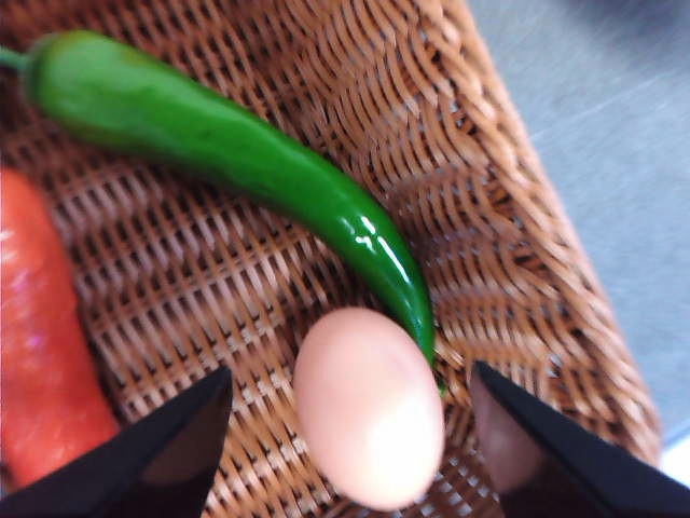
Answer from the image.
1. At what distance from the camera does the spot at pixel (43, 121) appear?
158 mm.
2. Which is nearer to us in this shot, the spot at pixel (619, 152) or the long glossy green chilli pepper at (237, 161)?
The long glossy green chilli pepper at (237, 161).
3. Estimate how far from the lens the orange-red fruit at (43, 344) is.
134 mm.
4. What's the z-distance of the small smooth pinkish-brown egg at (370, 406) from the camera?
140 mm.
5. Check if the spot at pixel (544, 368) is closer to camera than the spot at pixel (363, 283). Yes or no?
Yes.
